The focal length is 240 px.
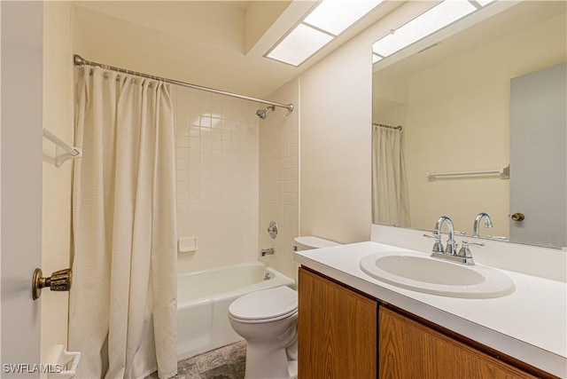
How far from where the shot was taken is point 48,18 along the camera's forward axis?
882 millimetres

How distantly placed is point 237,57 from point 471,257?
1.85 m

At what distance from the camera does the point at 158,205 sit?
5.40ft

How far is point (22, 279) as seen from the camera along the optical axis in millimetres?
413

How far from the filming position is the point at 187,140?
234 centimetres

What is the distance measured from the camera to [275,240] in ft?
7.96

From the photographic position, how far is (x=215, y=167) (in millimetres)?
2502

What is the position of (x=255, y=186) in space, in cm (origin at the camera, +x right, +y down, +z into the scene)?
(-32, -3, 275)

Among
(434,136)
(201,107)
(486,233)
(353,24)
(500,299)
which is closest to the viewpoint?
(500,299)

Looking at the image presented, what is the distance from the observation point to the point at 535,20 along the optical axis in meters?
0.87

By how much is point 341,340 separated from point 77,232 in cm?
152

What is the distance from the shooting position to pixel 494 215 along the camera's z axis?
957mm

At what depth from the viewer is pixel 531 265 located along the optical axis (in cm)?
84

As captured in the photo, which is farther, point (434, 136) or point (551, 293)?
point (434, 136)

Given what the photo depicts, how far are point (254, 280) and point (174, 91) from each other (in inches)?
80.7

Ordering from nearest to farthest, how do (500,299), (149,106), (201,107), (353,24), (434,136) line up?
1. (500,299)
2. (434,136)
3. (353,24)
4. (149,106)
5. (201,107)

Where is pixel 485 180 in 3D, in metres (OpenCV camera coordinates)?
(0.84, -0.04, 0.99)

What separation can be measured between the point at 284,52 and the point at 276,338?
1.90 metres

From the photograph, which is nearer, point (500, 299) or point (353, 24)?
point (500, 299)

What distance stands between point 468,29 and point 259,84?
1643 millimetres

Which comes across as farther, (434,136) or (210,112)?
(210,112)

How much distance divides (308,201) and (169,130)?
1.17 m

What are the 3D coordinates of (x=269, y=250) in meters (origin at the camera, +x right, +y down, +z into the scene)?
(-0.14, 0.62, 2.42)
